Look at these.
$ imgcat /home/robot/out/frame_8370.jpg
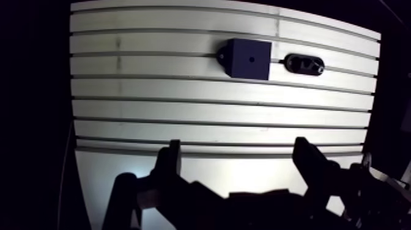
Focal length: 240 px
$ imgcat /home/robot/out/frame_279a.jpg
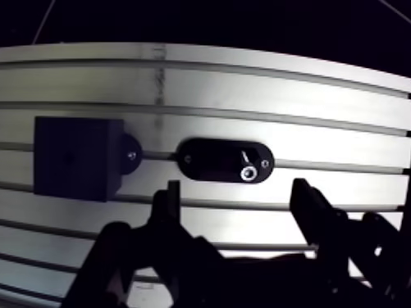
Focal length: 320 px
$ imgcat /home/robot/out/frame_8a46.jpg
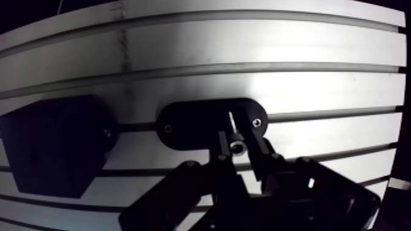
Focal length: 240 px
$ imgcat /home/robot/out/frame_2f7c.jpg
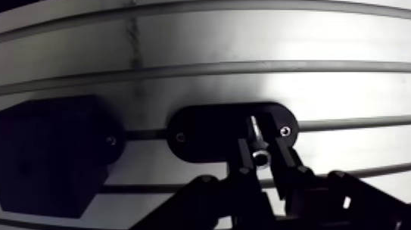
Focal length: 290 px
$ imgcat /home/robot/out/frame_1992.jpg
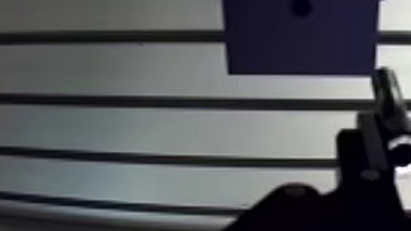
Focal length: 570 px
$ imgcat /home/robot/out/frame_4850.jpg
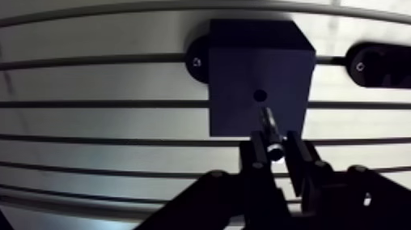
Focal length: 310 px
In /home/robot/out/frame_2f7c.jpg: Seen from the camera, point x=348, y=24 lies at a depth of 211 mm.
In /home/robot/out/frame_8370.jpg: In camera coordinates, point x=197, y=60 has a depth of 488 mm.
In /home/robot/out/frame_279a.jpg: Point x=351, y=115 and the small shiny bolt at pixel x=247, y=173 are 155 mm apart.
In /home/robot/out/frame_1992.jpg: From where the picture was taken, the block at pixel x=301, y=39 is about 271 mm away.
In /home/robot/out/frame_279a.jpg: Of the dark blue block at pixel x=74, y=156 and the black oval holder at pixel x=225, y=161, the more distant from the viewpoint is the black oval holder.
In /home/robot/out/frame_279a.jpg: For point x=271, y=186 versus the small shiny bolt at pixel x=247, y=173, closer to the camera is the small shiny bolt at pixel x=247, y=173.
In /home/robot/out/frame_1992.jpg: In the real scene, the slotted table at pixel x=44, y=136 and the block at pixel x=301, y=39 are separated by 240 mm, point to point.
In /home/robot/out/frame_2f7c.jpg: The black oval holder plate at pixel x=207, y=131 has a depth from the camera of 224 mm.
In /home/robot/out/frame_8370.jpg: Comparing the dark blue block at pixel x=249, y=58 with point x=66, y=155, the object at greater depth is point x=66, y=155.
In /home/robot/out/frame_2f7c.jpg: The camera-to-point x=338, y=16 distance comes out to 210 mm.
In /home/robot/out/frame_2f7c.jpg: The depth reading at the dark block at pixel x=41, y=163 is 168 mm.
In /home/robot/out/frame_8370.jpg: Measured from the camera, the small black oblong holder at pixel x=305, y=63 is 471 mm away.
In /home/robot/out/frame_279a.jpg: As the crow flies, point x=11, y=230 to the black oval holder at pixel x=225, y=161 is 281 mm.
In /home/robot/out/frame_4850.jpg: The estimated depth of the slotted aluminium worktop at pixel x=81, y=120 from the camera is 329 mm.
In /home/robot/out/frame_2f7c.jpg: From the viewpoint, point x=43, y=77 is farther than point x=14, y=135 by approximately 60 mm.
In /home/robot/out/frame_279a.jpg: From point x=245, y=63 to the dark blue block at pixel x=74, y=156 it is 203 mm.
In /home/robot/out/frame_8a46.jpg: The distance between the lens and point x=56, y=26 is 193 mm.
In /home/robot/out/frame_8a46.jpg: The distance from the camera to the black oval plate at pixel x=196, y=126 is 215 mm.
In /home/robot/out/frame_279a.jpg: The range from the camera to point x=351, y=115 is 347 mm.
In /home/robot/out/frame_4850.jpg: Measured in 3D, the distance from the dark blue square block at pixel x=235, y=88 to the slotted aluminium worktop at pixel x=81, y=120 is 195 mm.
